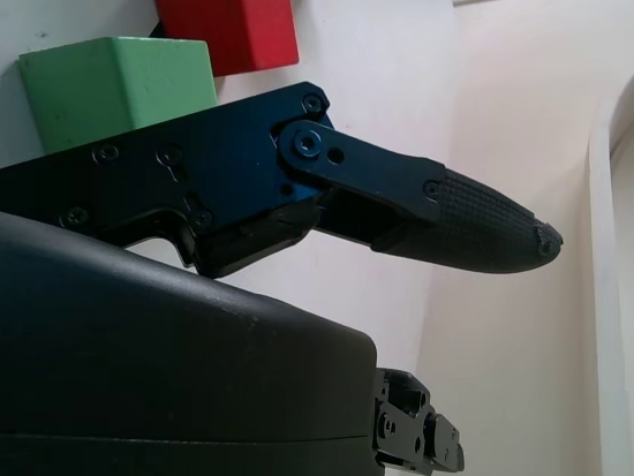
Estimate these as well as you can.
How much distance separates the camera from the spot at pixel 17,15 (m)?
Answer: Approx. 0.165m.
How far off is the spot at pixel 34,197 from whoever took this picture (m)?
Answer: Approx. 0.075m.
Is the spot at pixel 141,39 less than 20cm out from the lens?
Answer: Yes.
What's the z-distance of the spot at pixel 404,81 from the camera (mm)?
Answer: Approx. 562mm.
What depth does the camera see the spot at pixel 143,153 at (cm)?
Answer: Approx. 8.2cm.
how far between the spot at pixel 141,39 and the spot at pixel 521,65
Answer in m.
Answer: Approx. 1.115m.
